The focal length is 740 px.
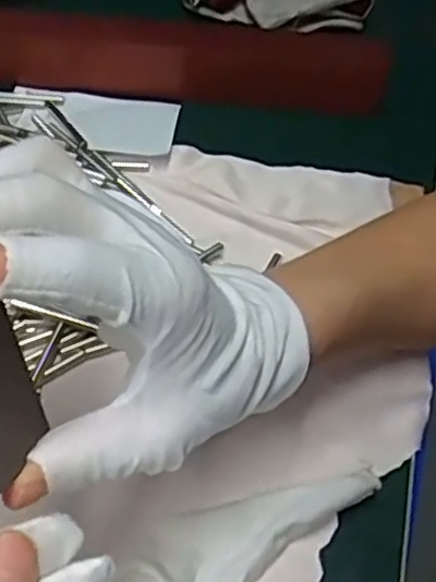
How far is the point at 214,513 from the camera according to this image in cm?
30.5

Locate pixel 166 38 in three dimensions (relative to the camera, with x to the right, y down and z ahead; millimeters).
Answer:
(-32, -147, 435)

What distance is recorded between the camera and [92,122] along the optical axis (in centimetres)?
42.9

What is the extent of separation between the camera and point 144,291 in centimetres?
20.3

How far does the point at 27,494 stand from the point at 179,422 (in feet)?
0.170

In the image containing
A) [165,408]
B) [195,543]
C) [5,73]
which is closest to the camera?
[165,408]

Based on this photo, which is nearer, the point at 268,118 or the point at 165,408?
the point at 165,408

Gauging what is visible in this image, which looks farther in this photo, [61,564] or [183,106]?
[183,106]

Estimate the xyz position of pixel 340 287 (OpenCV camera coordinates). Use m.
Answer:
(0.046, -0.001, 0.296)

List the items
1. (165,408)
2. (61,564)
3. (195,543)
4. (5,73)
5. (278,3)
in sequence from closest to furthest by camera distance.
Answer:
(61,564), (165,408), (195,543), (5,73), (278,3)

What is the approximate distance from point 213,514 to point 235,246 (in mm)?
148

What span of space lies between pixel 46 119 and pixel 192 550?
26.4 centimetres

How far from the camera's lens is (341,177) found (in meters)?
0.433

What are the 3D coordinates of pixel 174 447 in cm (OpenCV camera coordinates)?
(-1.4, 4.9, 23.0)

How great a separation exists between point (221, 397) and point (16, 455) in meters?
0.069

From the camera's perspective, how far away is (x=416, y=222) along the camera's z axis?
344 mm

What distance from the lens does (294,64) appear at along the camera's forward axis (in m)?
0.435

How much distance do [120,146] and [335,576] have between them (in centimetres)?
25.0

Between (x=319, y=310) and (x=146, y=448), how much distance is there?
96mm

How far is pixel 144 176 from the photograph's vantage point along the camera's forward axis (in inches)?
16.36

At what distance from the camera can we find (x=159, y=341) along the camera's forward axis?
216mm

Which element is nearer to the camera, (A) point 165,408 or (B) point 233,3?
(A) point 165,408

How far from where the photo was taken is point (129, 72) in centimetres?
45.0
